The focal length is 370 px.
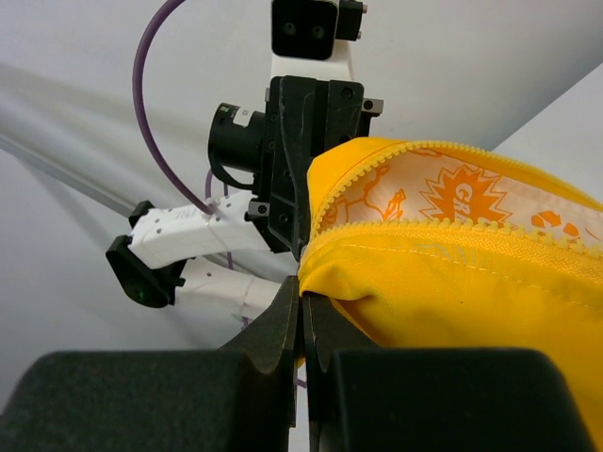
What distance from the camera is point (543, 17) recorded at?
616 millimetres

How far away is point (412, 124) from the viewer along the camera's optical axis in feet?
2.437

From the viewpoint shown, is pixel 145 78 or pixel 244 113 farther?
pixel 145 78

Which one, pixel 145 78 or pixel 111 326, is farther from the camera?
pixel 111 326

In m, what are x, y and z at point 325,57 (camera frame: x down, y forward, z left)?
(-0.118, 0.253, -0.012)

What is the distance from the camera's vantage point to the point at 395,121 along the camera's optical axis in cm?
74.0

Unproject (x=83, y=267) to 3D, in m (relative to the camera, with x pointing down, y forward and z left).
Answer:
(0.105, 1.039, 0.637)

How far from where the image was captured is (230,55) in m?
0.668

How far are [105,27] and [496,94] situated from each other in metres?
0.721

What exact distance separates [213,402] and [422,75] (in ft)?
2.467

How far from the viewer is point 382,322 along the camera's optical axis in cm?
12.0

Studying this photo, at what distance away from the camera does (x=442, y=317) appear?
0.115m

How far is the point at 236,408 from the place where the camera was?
0.108 ft

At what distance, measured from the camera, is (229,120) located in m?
0.320

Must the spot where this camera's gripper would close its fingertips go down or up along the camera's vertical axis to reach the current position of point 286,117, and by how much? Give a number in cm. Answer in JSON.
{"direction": "up", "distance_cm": 9.2}

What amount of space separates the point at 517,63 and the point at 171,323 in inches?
44.98

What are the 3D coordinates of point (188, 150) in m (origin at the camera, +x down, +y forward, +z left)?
(-0.172, 0.791, 0.256)

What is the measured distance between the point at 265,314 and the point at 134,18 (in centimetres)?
71.6

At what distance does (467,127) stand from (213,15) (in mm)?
521

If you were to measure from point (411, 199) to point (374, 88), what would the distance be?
62.0 centimetres

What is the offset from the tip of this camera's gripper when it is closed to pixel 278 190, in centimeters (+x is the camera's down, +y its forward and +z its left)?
(-4.8, 10.2, 1.7)

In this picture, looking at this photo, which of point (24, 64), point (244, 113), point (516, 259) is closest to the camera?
point (516, 259)

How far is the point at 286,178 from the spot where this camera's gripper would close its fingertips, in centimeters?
11.4

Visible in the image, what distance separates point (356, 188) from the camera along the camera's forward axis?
5.76 inches

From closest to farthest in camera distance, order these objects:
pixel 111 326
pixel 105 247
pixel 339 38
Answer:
pixel 339 38 < pixel 105 247 < pixel 111 326

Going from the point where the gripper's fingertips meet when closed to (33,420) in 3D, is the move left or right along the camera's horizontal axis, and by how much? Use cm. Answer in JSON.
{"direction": "left", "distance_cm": 2.0}

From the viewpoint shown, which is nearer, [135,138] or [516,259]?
[516,259]
